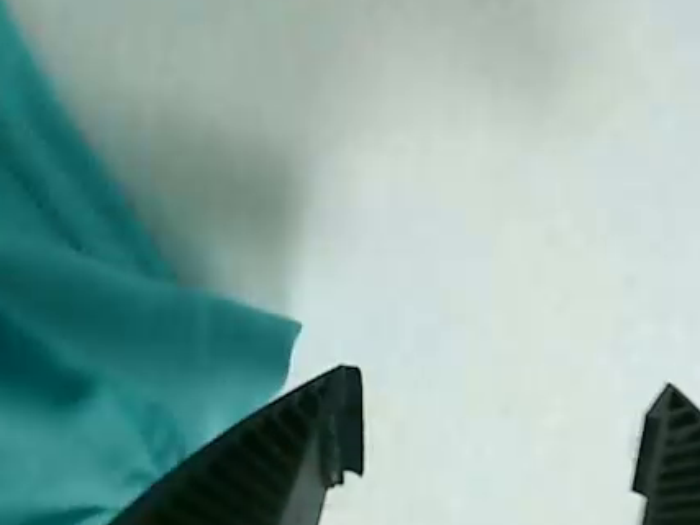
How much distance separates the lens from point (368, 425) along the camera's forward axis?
0.18 meters

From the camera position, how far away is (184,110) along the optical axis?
159 mm

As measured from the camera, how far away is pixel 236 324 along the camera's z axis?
16.9cm

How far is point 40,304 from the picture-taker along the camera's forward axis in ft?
0.54

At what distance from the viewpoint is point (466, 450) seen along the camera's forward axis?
0.596 ft

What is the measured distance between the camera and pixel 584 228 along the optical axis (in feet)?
0.57

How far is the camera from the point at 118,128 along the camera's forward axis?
0.522 feet

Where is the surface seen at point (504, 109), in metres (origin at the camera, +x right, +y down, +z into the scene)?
(0.035, -0.035, 0.166)

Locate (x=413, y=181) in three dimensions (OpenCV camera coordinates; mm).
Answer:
(15, -18, 167)

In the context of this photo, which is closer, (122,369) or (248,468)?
(248,468)

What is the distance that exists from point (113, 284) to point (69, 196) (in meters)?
0.02

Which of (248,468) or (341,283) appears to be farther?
(341,283)

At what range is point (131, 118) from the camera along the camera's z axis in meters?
0.16

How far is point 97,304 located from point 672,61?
14.0 cm

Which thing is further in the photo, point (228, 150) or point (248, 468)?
point (228, 150)

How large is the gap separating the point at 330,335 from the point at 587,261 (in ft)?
0.21

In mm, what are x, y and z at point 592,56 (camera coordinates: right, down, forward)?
(55, -47, 166)

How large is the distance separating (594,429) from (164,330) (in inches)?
4.26

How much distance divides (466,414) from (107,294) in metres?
0.09

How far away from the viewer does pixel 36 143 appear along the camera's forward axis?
158mm

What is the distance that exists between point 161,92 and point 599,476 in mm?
141
